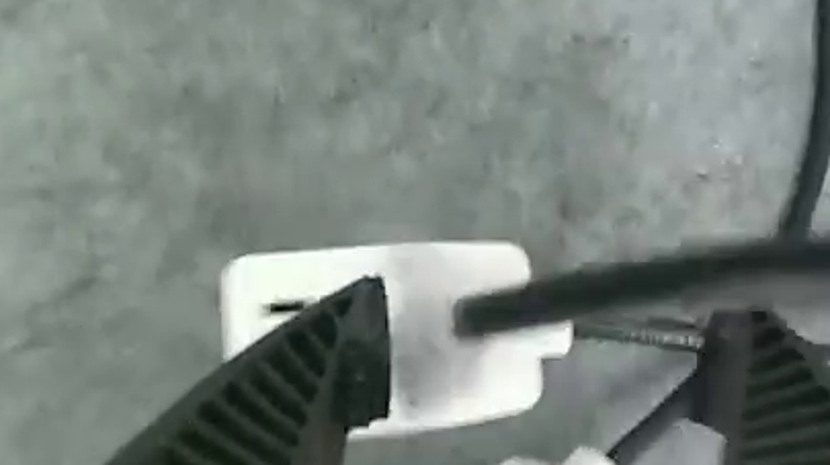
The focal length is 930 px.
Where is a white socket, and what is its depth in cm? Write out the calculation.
Location: (431, 390)
Edge pixels: (390, 245), (404, 435)
Size in pixels = √((404 - 390)² + (435 - 245)²) = 191 px
Physical size ≈ 3.1 cm
Distance = focal length × physical size / size in pixels = 930 × 3.1 / 191 = 15.1 cm
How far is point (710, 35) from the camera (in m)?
0.177
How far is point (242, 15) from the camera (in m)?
0.166
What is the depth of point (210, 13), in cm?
16.6
